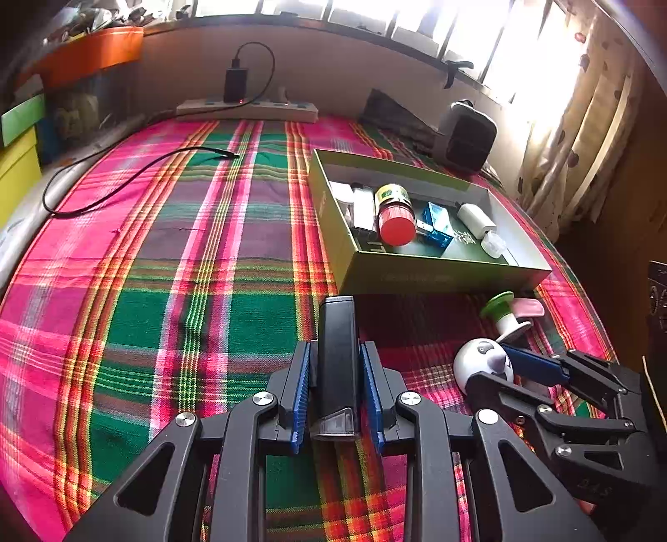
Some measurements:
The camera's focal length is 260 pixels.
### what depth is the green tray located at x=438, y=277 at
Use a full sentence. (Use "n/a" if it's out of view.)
In this image, the depth of the green tray located at x=438, y=277 is roughly 160 mm.

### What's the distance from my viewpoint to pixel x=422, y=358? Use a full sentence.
The scene depth at pixel x=422, y=358 is 143 mm.

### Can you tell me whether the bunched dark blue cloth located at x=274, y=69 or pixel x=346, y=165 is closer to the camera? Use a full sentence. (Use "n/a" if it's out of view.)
n/a

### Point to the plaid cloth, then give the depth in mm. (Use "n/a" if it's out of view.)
x=175, y=292, 131 mm

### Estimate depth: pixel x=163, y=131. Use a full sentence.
In camera coordinates, pixel x=163, y=131 has a depth of 279 mm.

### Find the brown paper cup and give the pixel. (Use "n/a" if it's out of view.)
n/a

